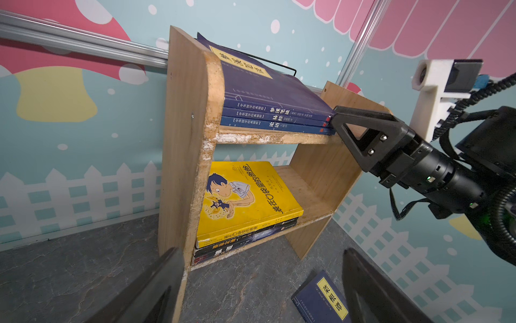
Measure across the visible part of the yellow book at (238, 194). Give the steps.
Physical size ≈ 14.6 cm
Edges: (228, 161), (250, 232)
Size in the image = √((250 - 228)² + (232 - 161)²) = 74 px
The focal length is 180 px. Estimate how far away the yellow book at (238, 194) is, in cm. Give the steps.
Depth = focal length · physical size / size in the image = 180 · 14.6 / 74 = 35.5 cm
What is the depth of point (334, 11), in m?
0.586
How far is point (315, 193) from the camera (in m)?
0.526
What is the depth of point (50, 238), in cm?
43.2
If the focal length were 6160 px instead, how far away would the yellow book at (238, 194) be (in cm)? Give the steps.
Depth = focal length · physical size / size in the image = 6160 · 14.6 / 74 = 1215.4 cm
